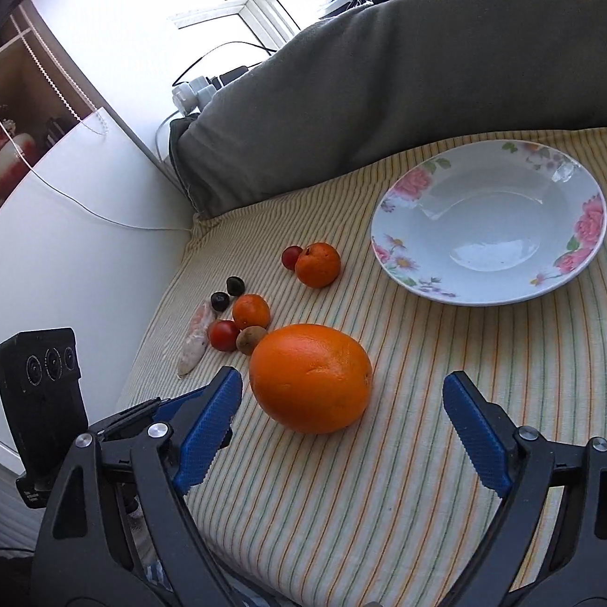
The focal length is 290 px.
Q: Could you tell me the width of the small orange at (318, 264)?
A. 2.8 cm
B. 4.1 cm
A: B
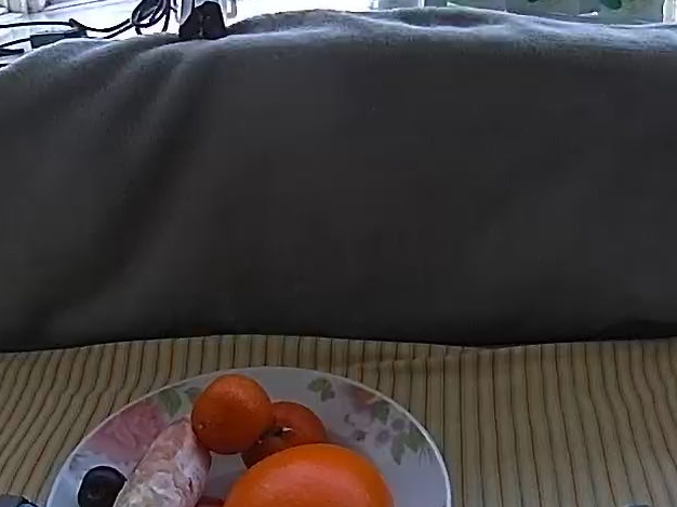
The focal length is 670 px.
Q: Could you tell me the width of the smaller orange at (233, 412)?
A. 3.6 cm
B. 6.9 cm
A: A
